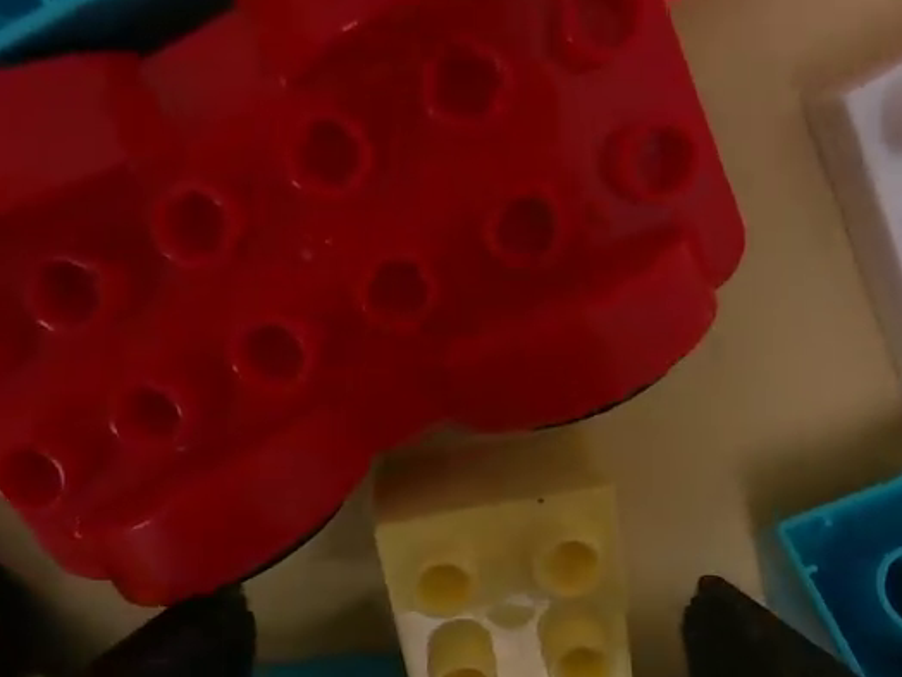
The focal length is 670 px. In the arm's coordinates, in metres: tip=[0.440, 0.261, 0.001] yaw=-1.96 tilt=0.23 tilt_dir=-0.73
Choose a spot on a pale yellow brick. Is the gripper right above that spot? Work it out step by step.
Pale yellow brick: pixel (510, 598)
Spot straight below the gripper: (465, 614)
Offset right in the image: about 0.006 m
Offset up in the image: about 0.004 m
Image right, in the arm's axes = (cos(yaw), sin(yaw)) = (cos(-1.96), sin(-1.96)) = (-0.379, -0.925)
Image up, in the arm's axes = (-sin(yaw), cos(yaw)) = (0.925, -0.379)
Move = offset right * image right + offset up * image up = 0.006 * (-0.379, -0.925) + 0.004 * (0.925, -0.379) = (0.001, -0.007) m
Target = tip + move = (0.440, 0.261) + (0.001, -0.007) = (0.441, 0.254) m
Length of the move = sqrt(0.001^2 + (-0.007)^2) = 0.007 m
Lined up (within 0.02 m)? 0.007 < 0.02, so yes
